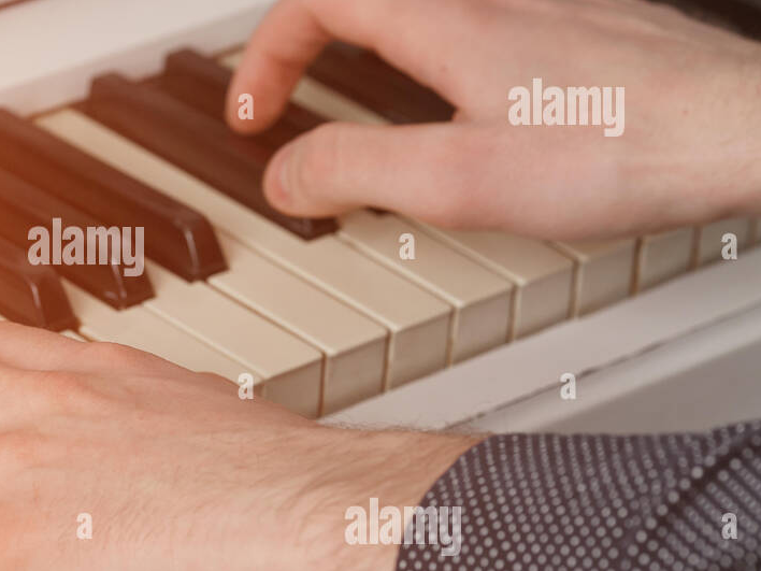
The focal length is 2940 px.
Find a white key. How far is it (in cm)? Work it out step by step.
Position in the image: (289, 253)
Opposite edges: (54, 113), (448, 345)
Apparent span = √((448 - 54)² + (345 - 113)²) = 457 px
Real span ≈ 13.7 cm
Depth = focal length × real span / apparent span = 2940 × 13.7 / 457 = 88.1 cm
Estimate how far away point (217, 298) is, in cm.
86.6
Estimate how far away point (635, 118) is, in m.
0.89
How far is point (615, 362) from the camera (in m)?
0.89
